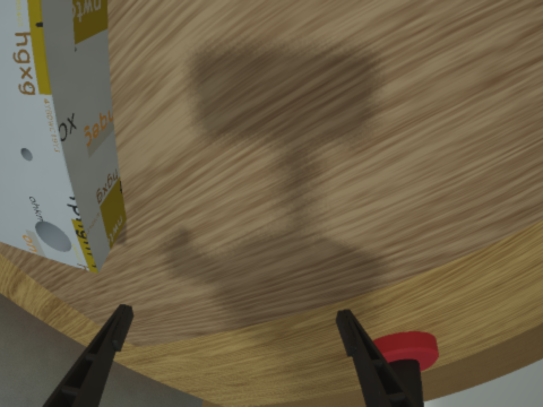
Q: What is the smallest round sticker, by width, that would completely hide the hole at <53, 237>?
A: 2.6 centimetres
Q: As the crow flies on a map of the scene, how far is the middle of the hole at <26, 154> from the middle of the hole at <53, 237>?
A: 6.0 centimetres
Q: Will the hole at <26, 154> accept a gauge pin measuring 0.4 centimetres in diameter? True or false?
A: true
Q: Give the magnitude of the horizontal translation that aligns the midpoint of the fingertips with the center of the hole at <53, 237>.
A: 11.8 centimetres
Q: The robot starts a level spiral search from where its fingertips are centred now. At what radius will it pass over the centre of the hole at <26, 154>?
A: 11.2 centimetres
